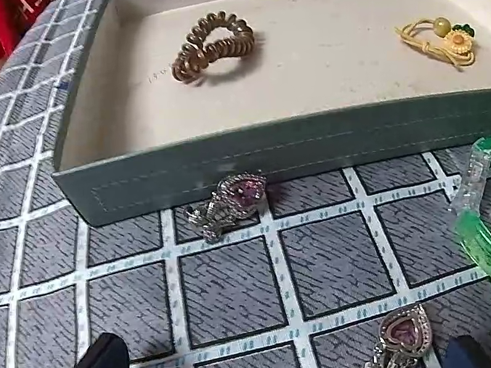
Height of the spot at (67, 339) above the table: 0 cm
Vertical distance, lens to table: 12 cm
